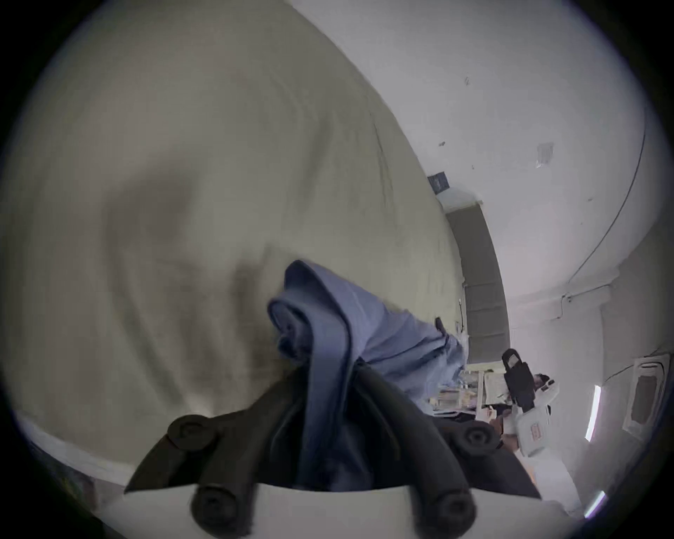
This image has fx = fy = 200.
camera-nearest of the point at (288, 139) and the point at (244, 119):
point at (244, 119)
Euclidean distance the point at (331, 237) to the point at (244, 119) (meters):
0.12
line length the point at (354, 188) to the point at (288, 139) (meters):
0.10
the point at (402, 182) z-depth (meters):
0.42
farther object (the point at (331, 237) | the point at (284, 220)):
point at (331, 237)
